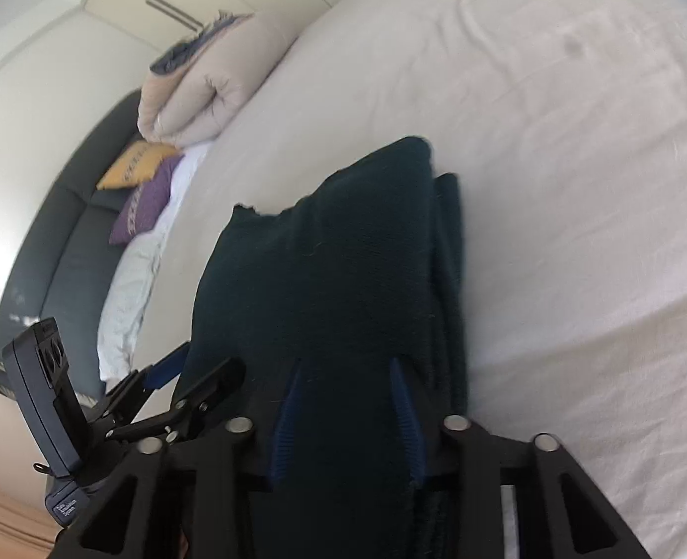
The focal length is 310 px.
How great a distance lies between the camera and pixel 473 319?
0.128m

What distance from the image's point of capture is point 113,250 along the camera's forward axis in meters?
1.252

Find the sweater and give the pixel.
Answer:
(333, 276)

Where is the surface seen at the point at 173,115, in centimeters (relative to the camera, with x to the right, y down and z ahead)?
(-68.1, -65.5, 96.7)

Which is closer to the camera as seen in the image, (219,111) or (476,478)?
(476,478)

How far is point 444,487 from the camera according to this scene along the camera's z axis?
6.1 cm

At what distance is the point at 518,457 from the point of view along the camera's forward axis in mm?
61

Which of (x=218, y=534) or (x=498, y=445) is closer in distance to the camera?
(x=218, y=534)

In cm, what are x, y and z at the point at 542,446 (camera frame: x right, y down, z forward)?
(5.1, 4.3, 5.9)

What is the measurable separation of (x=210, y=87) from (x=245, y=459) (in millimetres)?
1180

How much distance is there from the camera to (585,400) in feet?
0.259

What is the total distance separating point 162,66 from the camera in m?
0.849

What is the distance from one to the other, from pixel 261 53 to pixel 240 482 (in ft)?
4.612

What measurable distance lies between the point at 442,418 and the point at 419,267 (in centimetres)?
7.6

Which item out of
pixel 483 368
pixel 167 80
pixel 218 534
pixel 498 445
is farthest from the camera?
pixel 167 80

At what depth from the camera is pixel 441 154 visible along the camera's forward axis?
0.587 ft

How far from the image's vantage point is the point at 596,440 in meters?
0.069

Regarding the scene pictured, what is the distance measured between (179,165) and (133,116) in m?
0.856
